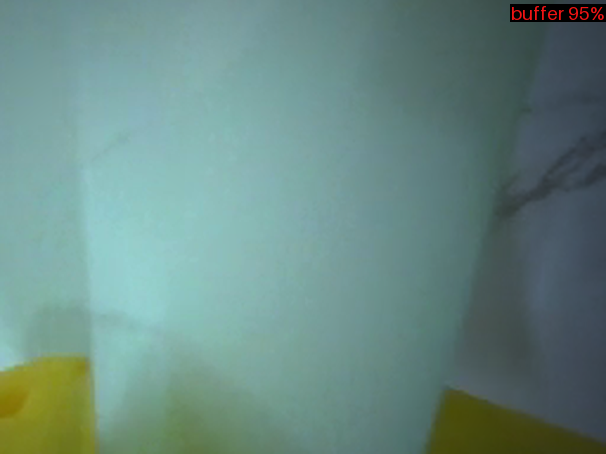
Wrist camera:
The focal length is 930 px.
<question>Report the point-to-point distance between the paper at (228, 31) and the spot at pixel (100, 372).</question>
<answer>approximately 1.5 in</answer>
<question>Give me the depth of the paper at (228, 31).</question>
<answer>approximately 3.2 in</answer>
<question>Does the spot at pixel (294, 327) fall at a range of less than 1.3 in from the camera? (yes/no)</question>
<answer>no</answer>
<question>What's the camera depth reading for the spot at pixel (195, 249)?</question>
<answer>approximately 3.3 in</answer>
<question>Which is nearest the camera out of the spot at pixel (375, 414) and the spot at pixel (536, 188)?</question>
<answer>the spot at pixel (375, 414)</answer>
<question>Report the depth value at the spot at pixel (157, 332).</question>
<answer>approximately 3.5 in</answer>
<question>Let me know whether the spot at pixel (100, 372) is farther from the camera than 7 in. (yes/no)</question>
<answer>no</answer>
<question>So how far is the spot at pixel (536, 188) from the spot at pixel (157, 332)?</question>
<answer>approximately 1.8 in</answer>
